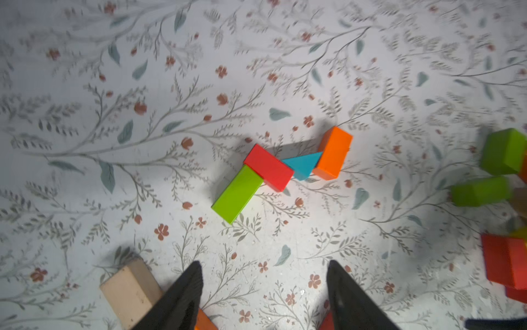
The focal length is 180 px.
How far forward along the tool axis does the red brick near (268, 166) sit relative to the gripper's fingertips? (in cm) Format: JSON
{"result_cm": 13.5}
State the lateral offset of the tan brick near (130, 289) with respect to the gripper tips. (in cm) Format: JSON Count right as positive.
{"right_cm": -13.2}
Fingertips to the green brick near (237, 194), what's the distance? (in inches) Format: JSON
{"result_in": 4.8}
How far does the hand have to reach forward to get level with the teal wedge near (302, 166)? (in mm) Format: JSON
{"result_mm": 140}
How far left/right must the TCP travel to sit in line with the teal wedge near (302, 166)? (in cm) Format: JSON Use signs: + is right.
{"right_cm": 4.8}
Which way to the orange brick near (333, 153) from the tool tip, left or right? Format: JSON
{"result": "right"}
